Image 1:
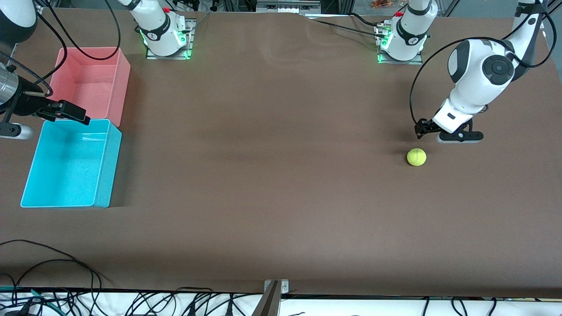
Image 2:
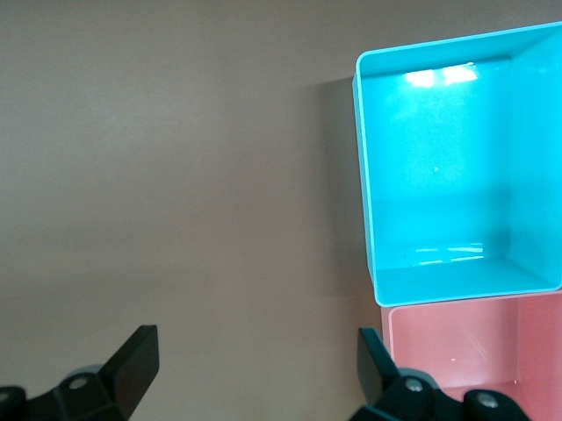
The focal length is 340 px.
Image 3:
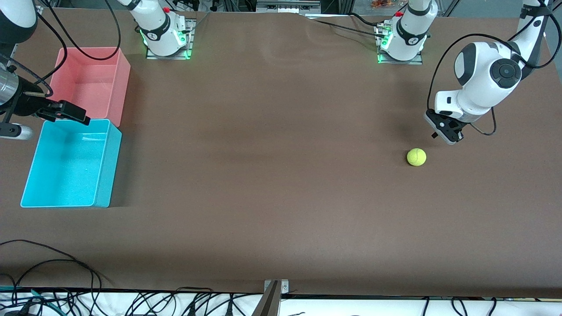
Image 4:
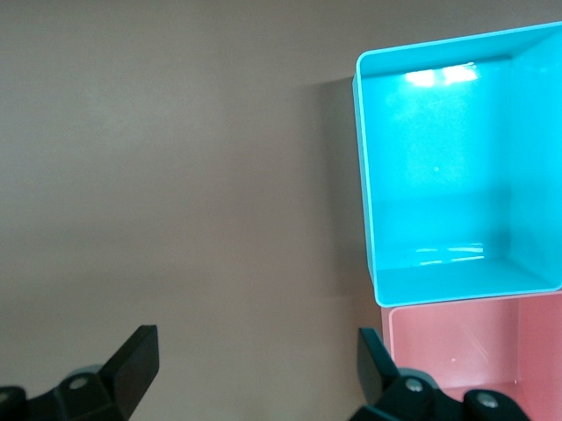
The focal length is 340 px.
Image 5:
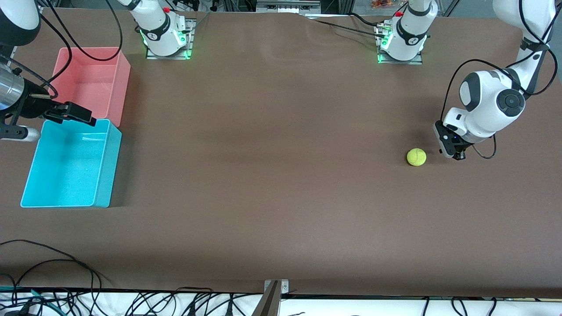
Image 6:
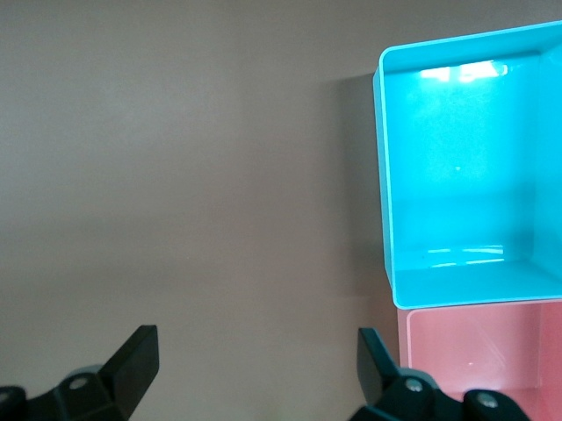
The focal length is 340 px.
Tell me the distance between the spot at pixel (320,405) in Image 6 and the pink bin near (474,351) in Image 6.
276 millimetres
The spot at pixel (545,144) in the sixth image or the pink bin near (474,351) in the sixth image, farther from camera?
the pink bin near (474,351) in the sixth image
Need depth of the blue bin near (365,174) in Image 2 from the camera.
419 millimetres
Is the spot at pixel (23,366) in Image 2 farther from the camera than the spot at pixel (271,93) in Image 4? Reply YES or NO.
YES
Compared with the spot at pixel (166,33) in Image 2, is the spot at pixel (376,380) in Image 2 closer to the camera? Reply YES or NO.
YES
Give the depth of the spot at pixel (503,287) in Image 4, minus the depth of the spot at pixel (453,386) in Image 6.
-124 millimetres
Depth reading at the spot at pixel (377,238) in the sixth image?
519 millimetres
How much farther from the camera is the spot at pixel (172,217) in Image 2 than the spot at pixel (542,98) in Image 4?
111 millimetres
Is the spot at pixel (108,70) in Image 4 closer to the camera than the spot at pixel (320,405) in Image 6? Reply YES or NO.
YES
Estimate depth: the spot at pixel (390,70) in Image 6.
458 millimetres
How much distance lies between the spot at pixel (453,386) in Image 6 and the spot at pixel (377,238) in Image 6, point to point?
294 millimetres
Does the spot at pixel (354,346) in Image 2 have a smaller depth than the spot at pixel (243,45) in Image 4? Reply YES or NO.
NO
